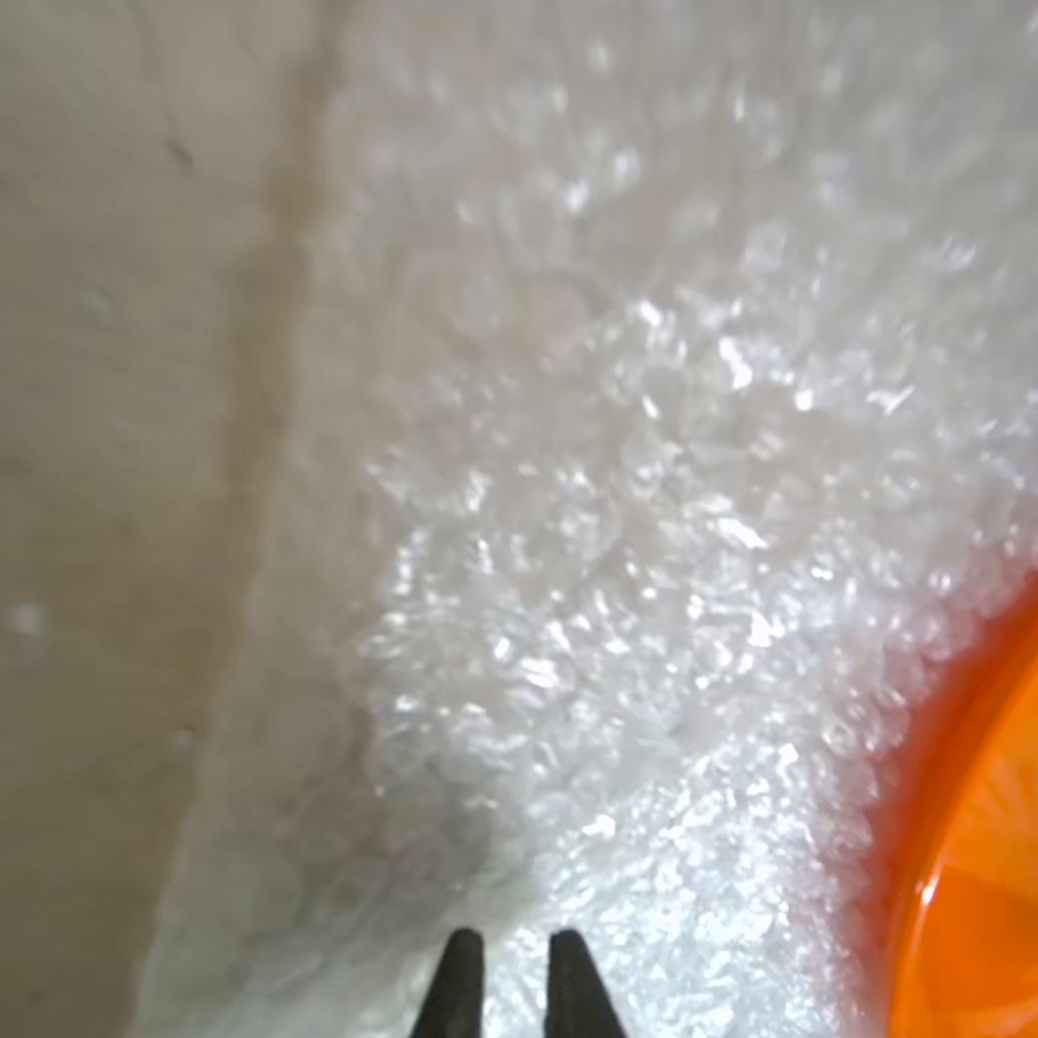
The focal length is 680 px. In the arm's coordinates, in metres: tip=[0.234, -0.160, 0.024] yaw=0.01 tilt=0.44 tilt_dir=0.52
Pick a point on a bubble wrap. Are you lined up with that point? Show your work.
Bubble wrap: at (779, 282)
Spot straight below the gripper: (484, 911)
Gap right in the image ≈ 0.042 m
Gap up in the image ≈ 0.088 m
Image right, in the arm's axes = (cos(yaw), sin(yaw)) = (cos(0.01), sin(0.01)) = (1.000, 0.010)
Image up, in the arm's axes = (-sin(yaw), cos(yaw)) = (-0.010, 1.000)
Move = gap right × image right + gap up × image up = 0.042 × (1.000, 0.010) + 0.088 × (-0.010, 1.000) = (0.041, 0.088) m
New position = tip + move = (0.234, -0.160) + (0.041, 0.088) = (0.275, -0.072) m
Length of the move = √(0.041² + 0.088²) = 0.097 m
Lined up (within 0.02 m)? 0.097 ≥ 0.02, so no
